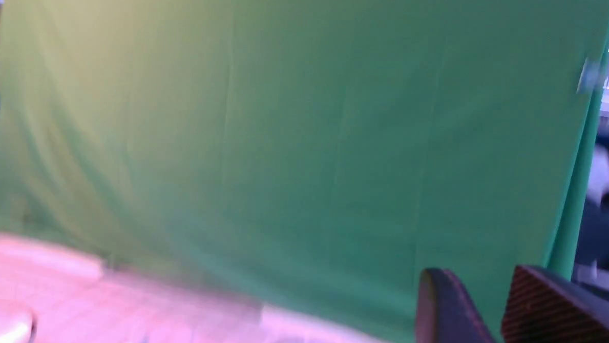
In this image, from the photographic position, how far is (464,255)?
651 millimetres

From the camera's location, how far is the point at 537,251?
0.62 m

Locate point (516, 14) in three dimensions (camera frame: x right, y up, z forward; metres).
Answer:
(0.278, 0.207, 0.611)

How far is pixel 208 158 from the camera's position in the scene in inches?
30.39

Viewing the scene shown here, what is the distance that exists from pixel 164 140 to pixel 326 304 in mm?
384

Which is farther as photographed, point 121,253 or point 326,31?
point 121,253

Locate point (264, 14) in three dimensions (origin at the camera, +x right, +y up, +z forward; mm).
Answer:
(-61, 242, 722)

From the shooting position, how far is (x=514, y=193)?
628mm

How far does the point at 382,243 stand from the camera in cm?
68.7

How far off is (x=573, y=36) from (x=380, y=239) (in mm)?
371

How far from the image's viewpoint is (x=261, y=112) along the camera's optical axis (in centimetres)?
73.7

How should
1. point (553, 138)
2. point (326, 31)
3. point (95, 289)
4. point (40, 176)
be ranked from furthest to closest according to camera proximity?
1. point (40, 176)
2. point (95, 289)
3. point (326, 31)
4. point (553, 138)

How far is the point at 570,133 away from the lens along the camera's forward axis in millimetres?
604

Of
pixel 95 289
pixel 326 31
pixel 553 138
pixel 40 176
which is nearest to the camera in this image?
pixel 553 138

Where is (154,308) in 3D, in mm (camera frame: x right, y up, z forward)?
(-240, -220, 747)

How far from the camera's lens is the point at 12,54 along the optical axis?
90.0cm

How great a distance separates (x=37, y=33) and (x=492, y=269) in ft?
2.89

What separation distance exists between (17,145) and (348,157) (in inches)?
25.41

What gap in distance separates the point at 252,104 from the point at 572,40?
1.494ft

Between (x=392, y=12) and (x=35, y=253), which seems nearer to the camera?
(x=392, y=12)

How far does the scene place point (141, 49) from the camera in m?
0.80

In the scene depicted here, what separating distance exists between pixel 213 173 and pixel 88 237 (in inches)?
11.31
